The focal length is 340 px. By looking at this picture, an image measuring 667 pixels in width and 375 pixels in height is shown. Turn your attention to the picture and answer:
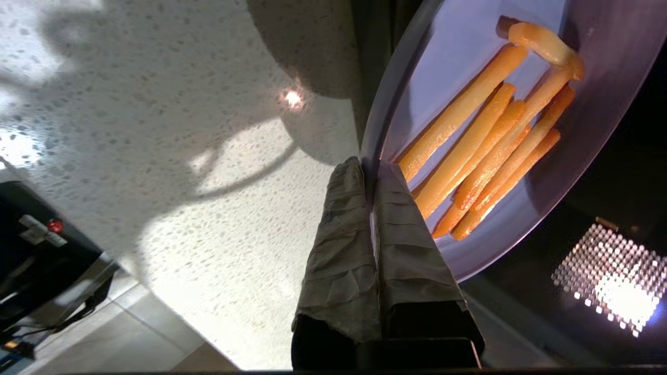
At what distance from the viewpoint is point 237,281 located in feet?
0.953

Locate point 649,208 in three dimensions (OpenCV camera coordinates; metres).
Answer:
(0.238, 0.012, 0.255)

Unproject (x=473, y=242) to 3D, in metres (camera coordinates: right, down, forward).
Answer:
(0.091, 0.033, 0.223)

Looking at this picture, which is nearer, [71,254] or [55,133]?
[55,133]

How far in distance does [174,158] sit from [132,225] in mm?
49

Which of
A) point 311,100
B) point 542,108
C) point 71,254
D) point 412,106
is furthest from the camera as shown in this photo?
point 71,254

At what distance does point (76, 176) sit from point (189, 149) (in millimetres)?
57

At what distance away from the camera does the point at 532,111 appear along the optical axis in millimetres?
182

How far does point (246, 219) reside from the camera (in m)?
0.260

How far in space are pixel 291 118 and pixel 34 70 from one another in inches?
5.37

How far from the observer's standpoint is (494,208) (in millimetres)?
229

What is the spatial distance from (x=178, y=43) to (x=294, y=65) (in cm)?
7.1

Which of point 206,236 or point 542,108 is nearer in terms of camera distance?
point 542,108

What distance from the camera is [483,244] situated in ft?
0.734

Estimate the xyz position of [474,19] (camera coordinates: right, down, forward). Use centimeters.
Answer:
(5.6, -6.9, 13.5)

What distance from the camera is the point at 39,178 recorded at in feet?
0.527

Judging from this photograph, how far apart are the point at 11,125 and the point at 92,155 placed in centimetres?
3.2

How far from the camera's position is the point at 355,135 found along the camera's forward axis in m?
0.290

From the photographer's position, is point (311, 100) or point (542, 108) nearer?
point (542, 108)

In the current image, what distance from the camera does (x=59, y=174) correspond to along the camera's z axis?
0.541 feet

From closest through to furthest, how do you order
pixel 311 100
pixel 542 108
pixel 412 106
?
pixel 412 106 < pixel 542 108 < pixel 311 100

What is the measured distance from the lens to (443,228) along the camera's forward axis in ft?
0.658

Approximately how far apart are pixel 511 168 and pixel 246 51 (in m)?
0.169
